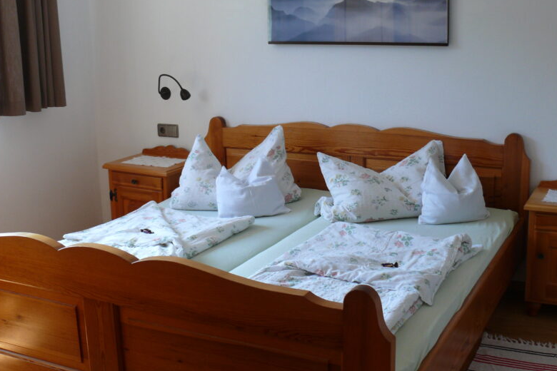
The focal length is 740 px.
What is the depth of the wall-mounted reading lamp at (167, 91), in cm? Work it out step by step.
Edge pixels: (158, 92), (190, 92)
True span ≈ 19.8 cm
Span in pixels = 190 - 158 = 32 px
Depth = focal length * true span / span in pixels = 740 * 19.8 / 32 = 457.9 cm
